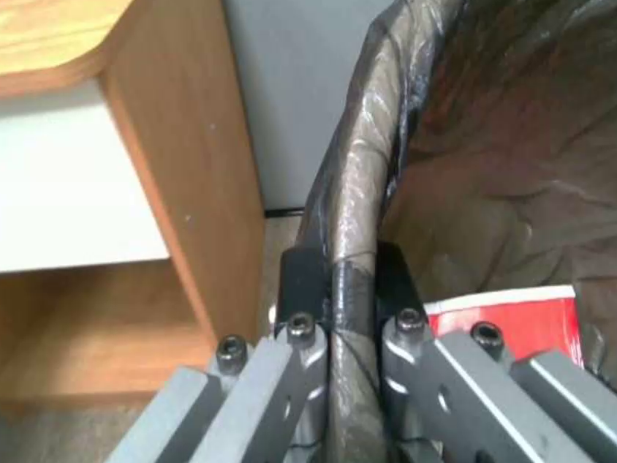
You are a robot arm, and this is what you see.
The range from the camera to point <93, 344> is 579 mm.
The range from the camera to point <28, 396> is 543 mm.
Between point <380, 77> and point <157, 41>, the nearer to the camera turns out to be point <380, 77>.
